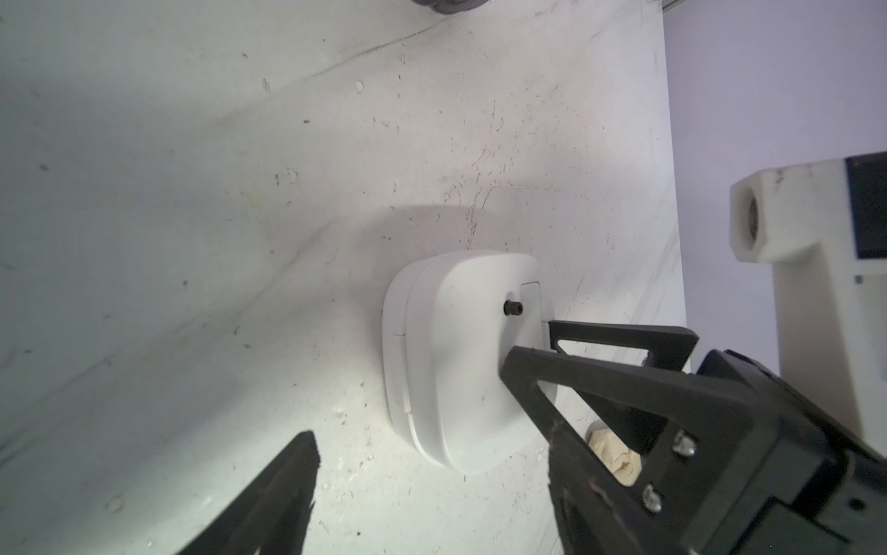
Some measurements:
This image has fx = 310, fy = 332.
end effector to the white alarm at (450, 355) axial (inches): 1.4
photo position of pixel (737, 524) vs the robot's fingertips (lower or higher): lower
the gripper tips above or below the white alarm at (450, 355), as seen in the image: below
